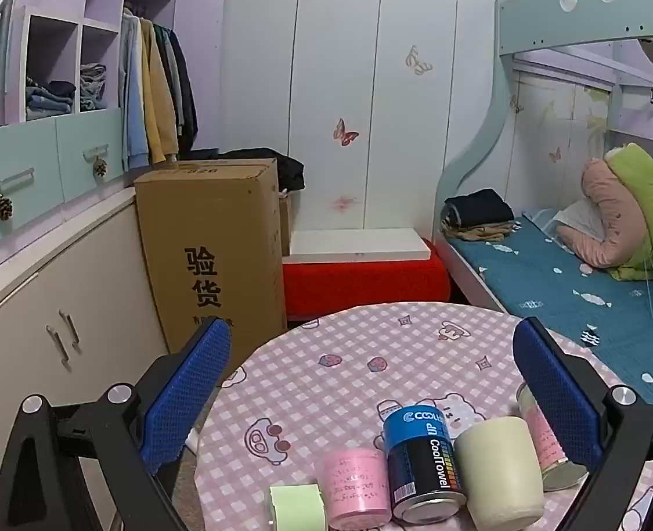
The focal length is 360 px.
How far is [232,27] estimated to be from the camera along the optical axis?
136.7 centimetres

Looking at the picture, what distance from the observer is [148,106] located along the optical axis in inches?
41.25

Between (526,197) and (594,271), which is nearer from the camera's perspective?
(594,271)

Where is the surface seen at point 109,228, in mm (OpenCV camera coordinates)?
(-640, -84, 904)

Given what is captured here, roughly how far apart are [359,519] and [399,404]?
18.6cm

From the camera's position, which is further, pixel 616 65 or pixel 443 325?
pixel 616 65

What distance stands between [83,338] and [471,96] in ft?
6.188

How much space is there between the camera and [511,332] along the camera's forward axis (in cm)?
52.2

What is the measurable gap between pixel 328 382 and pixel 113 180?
1.031 meters

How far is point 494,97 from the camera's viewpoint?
4.971ft

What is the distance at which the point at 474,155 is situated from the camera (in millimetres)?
1652

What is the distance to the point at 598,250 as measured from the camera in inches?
48.31

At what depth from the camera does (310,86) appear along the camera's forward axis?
4.982 feet

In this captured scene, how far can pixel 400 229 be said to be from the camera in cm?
181.6

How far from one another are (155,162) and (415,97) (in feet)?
3.977

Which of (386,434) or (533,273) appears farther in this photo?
(533,273)

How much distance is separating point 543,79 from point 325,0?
4.058 feet

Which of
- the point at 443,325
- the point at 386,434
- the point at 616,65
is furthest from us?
the point at 616,65

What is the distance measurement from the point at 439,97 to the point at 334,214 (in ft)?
2.607

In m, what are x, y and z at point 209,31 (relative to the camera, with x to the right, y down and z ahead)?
(-0.579, -1.038, 1.313)

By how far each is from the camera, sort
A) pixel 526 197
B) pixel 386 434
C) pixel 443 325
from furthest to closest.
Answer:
1. pixel 526 197
2. pixel 443 325
3. pixel 386 434

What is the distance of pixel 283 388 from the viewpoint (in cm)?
44.4

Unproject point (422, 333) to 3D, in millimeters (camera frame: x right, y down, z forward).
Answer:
(149, 110, 541)
